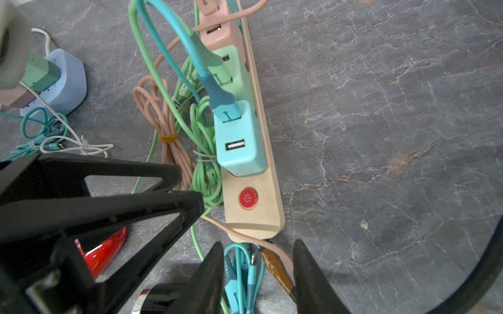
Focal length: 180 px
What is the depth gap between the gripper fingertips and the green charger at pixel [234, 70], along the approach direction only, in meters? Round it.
~0.08 m.
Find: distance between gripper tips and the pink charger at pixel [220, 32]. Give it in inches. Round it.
~6 in.
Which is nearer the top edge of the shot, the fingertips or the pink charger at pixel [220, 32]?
The pink charger at pixel [220, 32].
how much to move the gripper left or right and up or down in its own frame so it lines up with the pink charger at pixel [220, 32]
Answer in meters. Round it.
Left by 0.03 m, up by 0.10 m.
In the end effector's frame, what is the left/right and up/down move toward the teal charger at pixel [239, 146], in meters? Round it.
Left by 0.01 m, up by 0.04 m.
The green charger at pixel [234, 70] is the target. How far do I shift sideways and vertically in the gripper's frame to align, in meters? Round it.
Left by 0.02 m, up by 0.08 m.
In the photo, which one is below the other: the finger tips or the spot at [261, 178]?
The finger tips.
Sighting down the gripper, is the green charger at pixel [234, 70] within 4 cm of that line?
No.
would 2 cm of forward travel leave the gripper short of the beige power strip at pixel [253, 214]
Yes.
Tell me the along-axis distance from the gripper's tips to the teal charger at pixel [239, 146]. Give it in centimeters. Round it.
~3 cm.
